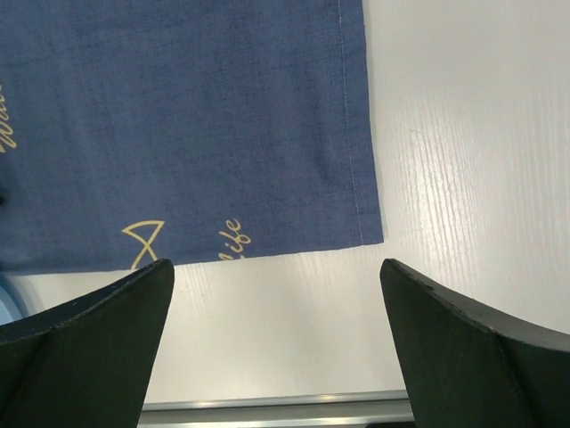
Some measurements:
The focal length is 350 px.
1. What's the depth to the spot at column 254, row 386?
(a) 55.1cm (b) 39.2cm
b
2. How much distance lies between the spot at column 192, row 276 and the spot at column 457, row 368, point to point?
(a) 46.4cm (b) 31.9cm
b
3. Under 20cm from the camera, the spot at column 457, row 368?
(a) Yes (b) No
a
